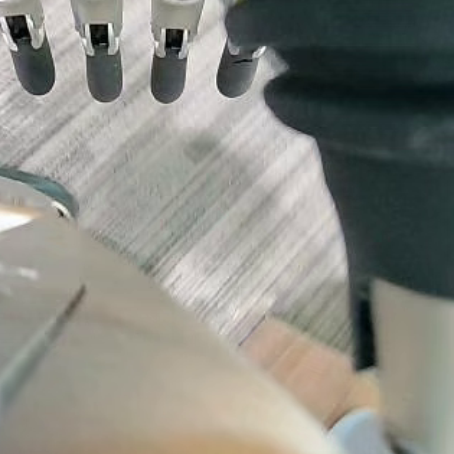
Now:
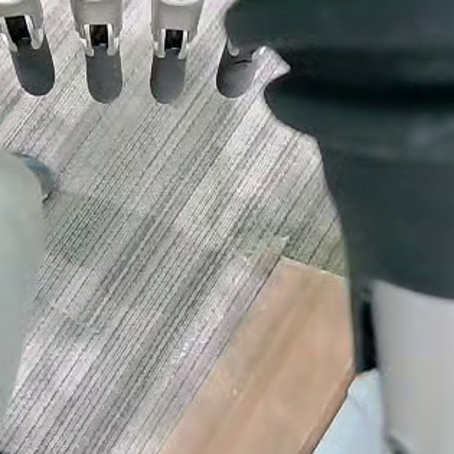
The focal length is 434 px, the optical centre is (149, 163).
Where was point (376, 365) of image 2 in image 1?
on the gripper
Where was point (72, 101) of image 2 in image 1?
[103, 140]
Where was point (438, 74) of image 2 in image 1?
on the gripper
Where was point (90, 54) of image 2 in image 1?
on the gripper
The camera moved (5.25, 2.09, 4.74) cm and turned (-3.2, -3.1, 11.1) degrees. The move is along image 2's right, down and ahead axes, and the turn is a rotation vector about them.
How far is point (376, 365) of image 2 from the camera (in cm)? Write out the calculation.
Same point in image 1: it moves with the camera, so can't triangulate
Depth ≈ 6.4 cm
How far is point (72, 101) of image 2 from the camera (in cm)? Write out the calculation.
Same point in image 1: (103, 140)
Lens distortion: small
Corrected for the turn = (103, 140) rotated by (3.2, 3.1, -11.1) degrees = (120, 123)
Shift in x = 120 - 72 = 48 px
Pixels from centre = 120 - 149 = -29 px
Depth = (focal length · move right - pixels from centre · move ahead) / shift = (434 · 5.25 - (-29) · 4.74) / 48 = (2278.5 - (-137.46)) / 48 = 2415.96 / 48 = 50.3 cm
